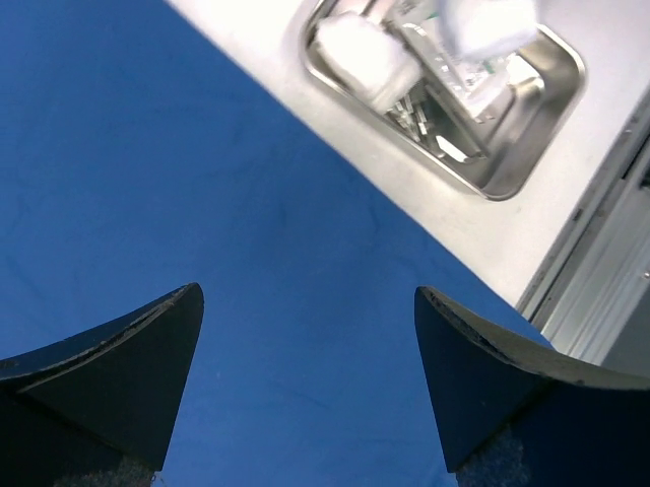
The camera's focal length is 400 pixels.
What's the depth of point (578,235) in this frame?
Estimated at 431 mm.
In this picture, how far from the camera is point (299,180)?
371 mm from the camera.
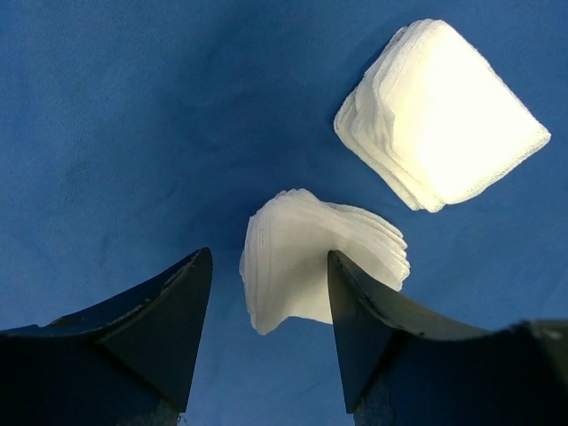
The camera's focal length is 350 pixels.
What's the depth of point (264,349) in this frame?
Estimated at 196 mm.
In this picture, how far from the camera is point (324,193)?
161 mm from the camera.
